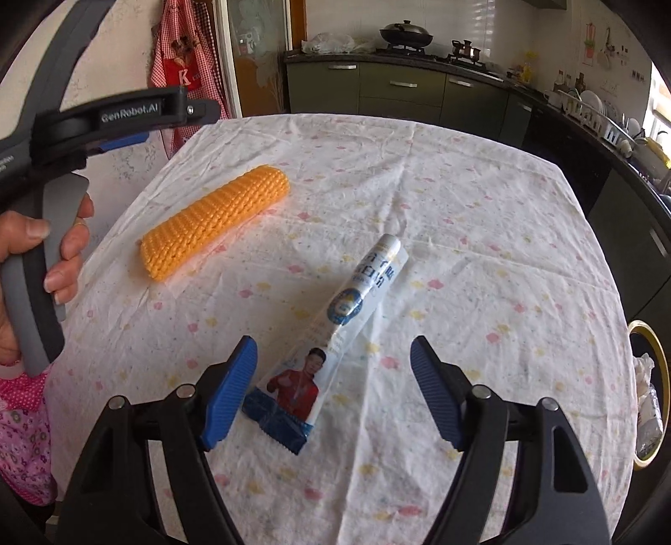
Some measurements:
Under 0.49m from the camera, pixel (439, 211)? Answer: Yes.
Which one is deeper in the image, the table seen at (482, 234) or pixel (324, 59)? Answer: Pixel (324, 59).
what is distance of pixel (492, 269) to the camera
Answer in m. Answer: 0.175m.
What's the camera's distance to pixel (271, 62)? Answer in m. Answer: 0.931m.
What's the range from the camera to pixel (226, 440)? Answer in m. Answer: 0.108m.
Tell me how far it is between the table seen at (482, 234) and pixel (382, 71). Answer in m. Answer: 1.335m.
